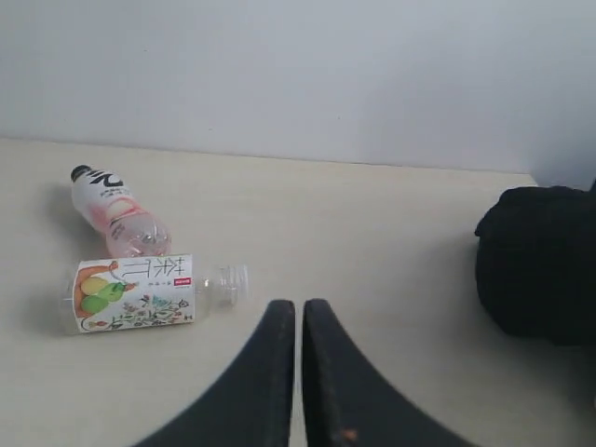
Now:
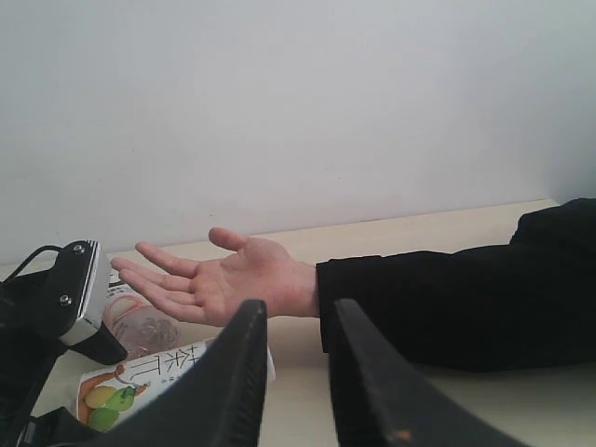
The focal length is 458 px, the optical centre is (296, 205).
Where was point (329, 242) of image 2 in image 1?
[318, 181]
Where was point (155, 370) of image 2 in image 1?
[145, 273]
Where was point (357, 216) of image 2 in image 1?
[350, 161]
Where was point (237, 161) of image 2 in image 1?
[247, 85]
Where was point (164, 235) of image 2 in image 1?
[164, 141]
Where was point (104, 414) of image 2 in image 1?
[96, 301]
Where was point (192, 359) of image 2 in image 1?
[178, 270]
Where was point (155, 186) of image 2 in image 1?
[163, 93]
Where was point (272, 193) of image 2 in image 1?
[274, 123]
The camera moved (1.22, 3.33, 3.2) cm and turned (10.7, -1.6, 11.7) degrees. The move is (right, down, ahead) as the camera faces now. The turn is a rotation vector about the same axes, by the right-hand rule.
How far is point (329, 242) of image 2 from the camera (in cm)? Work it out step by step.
Same point in image 1: (318, 181)
Lens distortion: small
Without the rotation = (318, 181) rotated by (-10.7, 1.6, -11.7) degrees = (334, 261)
Shift in y = 261 − 242 = 19 px
Pixels from centre = 261 − 205 = 56 px
Depth = (focal length × move down − pixels from centre × move ahead) / shift = (458 × 3.33 − 56 × 3.2) / 19 = (1525.14 − 179.2) / 19 = 1345.94 / 19 = 70.8 cm
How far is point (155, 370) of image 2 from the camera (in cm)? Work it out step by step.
Same point in image 1: (145, 273)
Lens distortion: small
Without the rotation = (145, 273) rotated by (-10.7, 1.6, -11.7) degrees = (178, 392)
Shift in x = 178 − 155 = 23 px
Pixels from centre = 178 − 296 = -118 px
Depth = (focal length × move right − pixels from centre × move ahead) / shift = (458 × 1.22 − (-118) × 3.2) / 23 = (558.76 − (-377.6)) / 23 = 936.36 / 23 = 40.7 cm
